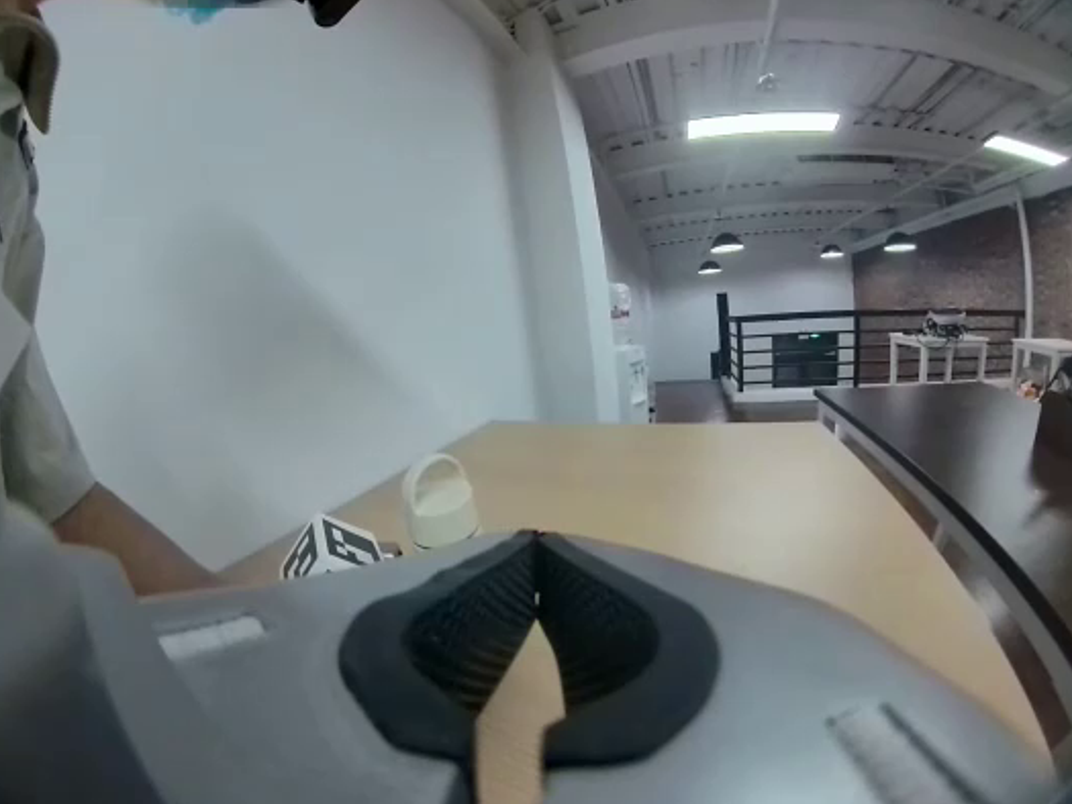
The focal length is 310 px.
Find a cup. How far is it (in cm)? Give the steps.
Pixel: (437, 503)
Endpoints: (405, 507), (473, 493)
Size in pixels = √((473 − 405)² + (507 − 493)²) = 69 px
True size ≈ 5.7 cm
Depth = focal length × true size ÷ size in pixels = 310 × 5.7 ÷ 69 = 25.6 cm
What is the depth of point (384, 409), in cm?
70.6
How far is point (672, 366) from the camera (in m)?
5.139
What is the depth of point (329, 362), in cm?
58.0
